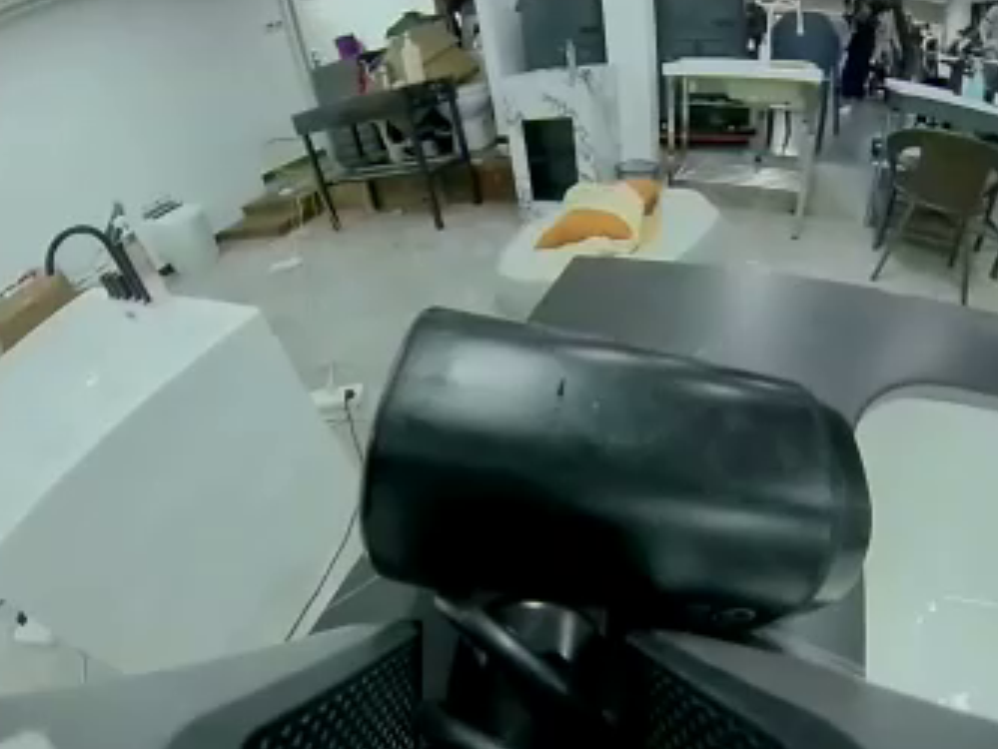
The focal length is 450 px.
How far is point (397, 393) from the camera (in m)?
0.094
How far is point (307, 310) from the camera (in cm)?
225.8
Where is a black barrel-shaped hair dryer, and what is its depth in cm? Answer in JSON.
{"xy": [609, 456], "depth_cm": 9.3}
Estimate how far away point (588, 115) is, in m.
1.824
